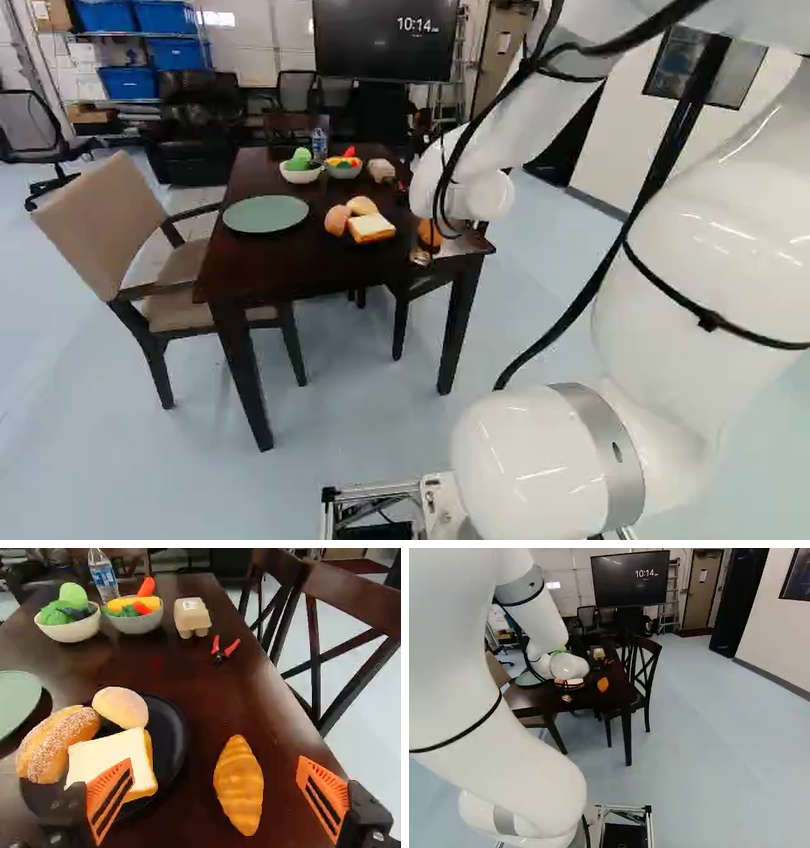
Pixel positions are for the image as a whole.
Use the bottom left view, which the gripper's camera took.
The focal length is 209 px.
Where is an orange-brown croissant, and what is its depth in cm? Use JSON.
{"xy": [239, 785], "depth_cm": 26.9}
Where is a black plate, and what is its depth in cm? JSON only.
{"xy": [177, 737], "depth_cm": 36.3}
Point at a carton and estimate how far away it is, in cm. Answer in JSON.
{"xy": [191, 616], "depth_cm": 56.2}
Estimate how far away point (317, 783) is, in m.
0.15
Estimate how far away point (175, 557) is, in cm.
309.4
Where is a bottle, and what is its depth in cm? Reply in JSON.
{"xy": [102, 574], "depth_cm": 61.4}
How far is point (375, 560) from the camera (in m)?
4.21
